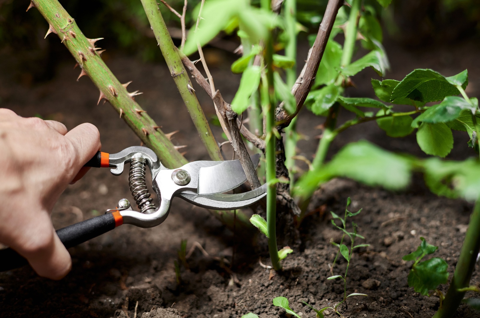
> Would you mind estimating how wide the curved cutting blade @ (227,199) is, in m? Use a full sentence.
In reality, the curved cutting blade @ (227,199) is 0.012 m wide.
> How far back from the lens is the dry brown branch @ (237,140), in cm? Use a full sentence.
In this image, the depth of the dry brown branch @ (237,140) is roughly 30.5 cm.
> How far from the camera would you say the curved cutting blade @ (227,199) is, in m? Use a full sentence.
From the viewpoint of this photo, the curved cutting blade @ (227,199) is 0.316 m away.
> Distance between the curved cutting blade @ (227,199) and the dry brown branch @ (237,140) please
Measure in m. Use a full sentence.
The dry brown branch @ (237,140) lies at a distance from the curved cutting blade @ (227,199) of about 0.046 m.
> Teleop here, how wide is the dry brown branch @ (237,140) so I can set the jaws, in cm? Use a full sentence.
A grasp on the dry brown branch @ (237,140) requires a jaw opening of about 0.8 cm.
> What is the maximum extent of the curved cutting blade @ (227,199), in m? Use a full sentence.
In the real world, the longest dimension of the curved cutting blade @ (227,199) is about 0.064 m.
